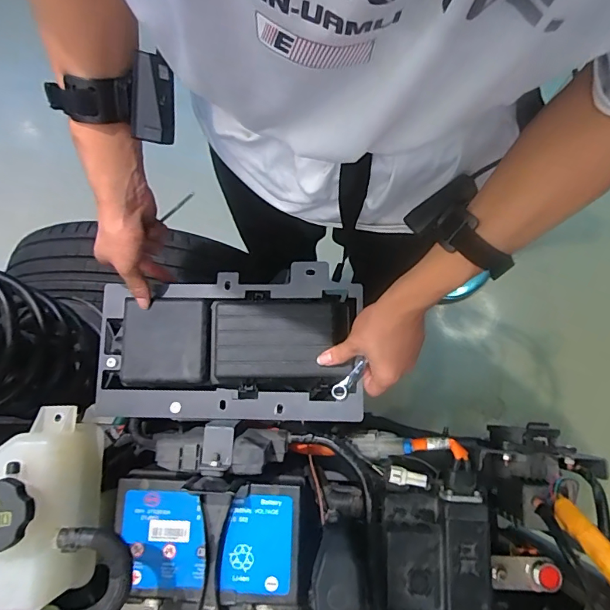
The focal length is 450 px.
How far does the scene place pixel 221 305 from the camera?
0.513 meters

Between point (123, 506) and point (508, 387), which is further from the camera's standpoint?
point (508, 387)

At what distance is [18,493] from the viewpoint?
1.124ft

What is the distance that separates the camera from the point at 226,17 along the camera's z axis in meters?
0.251

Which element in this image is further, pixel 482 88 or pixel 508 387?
pixel 508 387

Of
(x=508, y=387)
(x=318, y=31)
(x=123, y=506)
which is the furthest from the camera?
(x=508, y=387)

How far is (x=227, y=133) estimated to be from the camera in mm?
438

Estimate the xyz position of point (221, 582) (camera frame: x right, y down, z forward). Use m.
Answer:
(-0.085, 0.282, 0.453)

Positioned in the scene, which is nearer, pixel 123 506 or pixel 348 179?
pixel 348 179

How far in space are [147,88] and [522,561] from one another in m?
0.627

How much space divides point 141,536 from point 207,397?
0.507ft

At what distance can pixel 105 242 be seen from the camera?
1.471 ft

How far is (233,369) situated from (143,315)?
11.7 cm

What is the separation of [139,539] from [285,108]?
17.34 inches

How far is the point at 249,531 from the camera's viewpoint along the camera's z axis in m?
0.463

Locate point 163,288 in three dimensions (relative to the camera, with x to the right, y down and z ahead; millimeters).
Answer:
(-167, -20, 524)

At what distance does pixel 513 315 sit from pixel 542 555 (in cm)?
91.5

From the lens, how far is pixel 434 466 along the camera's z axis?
52.8 centimetres

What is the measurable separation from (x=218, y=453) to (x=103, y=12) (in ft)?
1.302

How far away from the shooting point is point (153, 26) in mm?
321

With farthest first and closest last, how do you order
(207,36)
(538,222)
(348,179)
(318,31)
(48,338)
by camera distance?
(48,338)
(348,179)
(538,222)
(207,36)
(318,31)

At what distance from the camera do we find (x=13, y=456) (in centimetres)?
37.1

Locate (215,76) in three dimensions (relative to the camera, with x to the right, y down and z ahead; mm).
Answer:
(-63, -161, 316)
